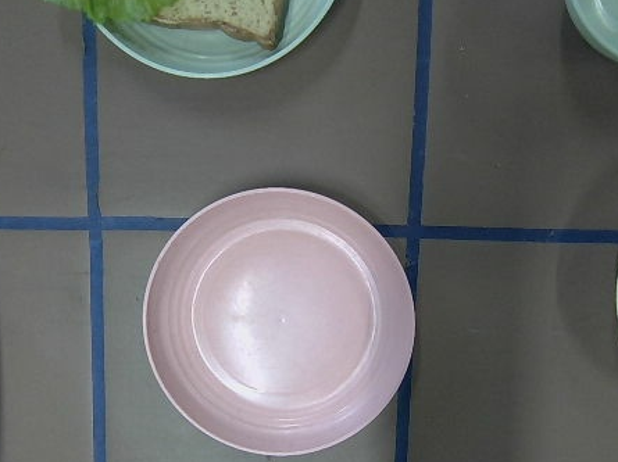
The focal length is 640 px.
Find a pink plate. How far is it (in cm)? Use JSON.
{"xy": [277, 319], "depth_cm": 49.8}
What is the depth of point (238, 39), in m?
0.457
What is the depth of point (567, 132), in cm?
46.8
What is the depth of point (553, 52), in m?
0.459
